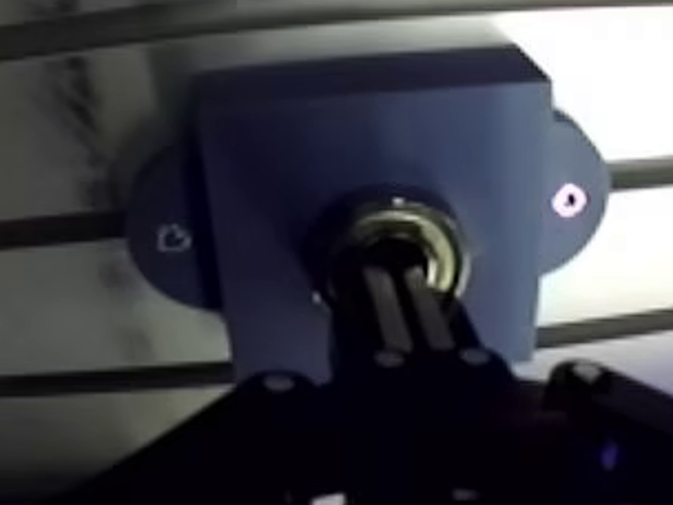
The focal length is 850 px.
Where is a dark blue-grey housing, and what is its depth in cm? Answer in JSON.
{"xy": [282, 169], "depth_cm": 17.6}
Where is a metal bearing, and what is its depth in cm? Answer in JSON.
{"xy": [381, 215], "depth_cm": 17.5}
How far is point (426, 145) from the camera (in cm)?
17.4
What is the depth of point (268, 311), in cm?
19.2
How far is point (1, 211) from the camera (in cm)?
20.9
